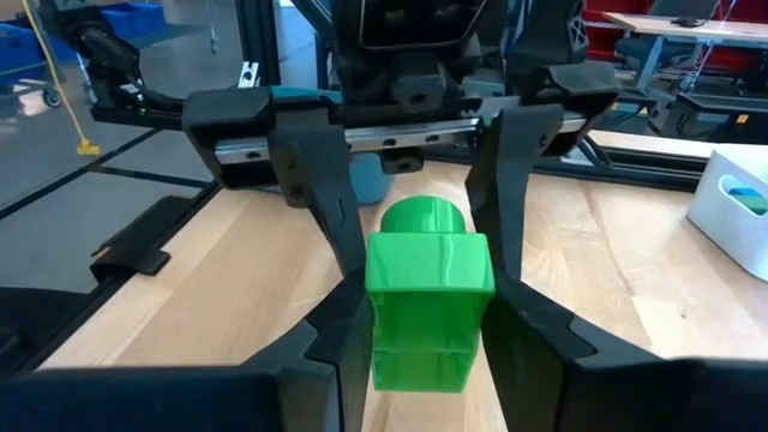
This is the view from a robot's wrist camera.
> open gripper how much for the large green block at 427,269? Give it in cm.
2.8
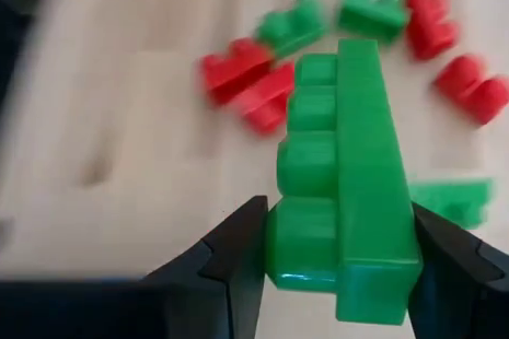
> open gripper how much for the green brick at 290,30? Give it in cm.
3.6
